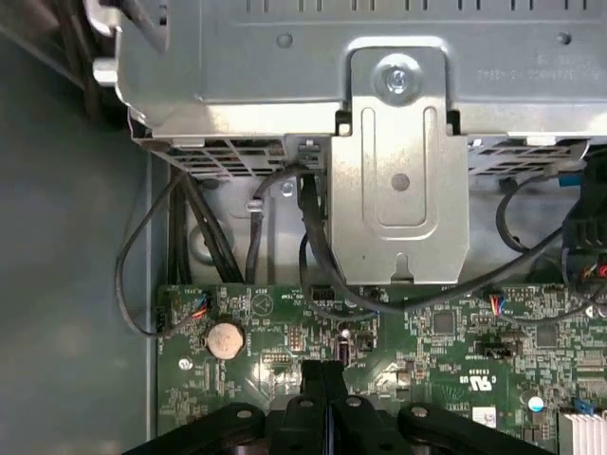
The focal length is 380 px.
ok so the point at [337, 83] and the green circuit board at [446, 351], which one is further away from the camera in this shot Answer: The green circuit board at [446, 351]
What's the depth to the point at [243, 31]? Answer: 13.3 centimeters
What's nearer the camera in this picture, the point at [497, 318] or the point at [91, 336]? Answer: The point at [91, 336]
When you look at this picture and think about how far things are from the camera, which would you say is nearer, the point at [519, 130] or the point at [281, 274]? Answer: The point at [519, 130]
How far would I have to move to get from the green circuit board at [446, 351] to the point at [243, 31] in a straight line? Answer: 18.9 centimeters
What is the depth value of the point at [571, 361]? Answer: 20.9 centimeters
